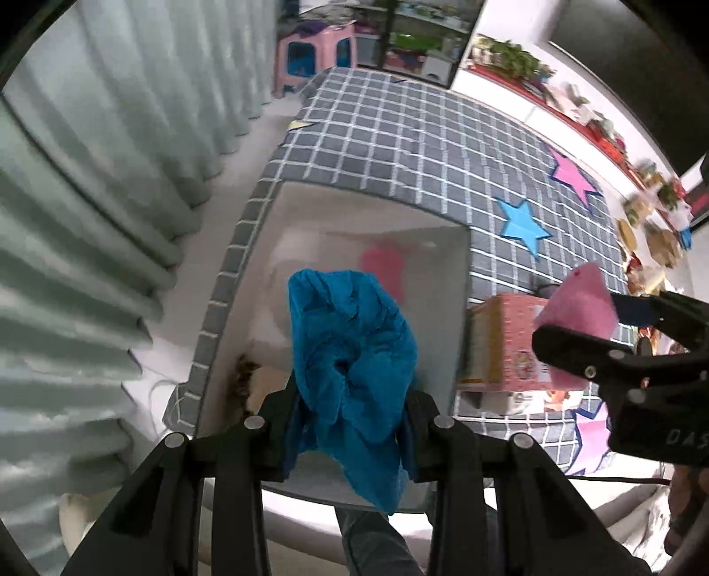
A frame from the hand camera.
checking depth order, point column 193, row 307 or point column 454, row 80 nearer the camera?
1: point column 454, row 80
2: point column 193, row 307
2

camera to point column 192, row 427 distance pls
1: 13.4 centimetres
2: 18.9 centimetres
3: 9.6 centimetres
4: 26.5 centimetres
4

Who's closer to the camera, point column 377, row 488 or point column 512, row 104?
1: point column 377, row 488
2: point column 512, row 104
1

